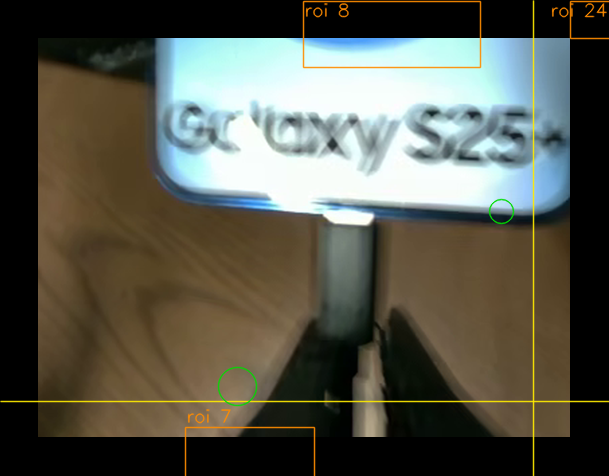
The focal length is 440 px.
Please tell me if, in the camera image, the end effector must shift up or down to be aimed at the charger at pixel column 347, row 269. Up, in the camera frame.
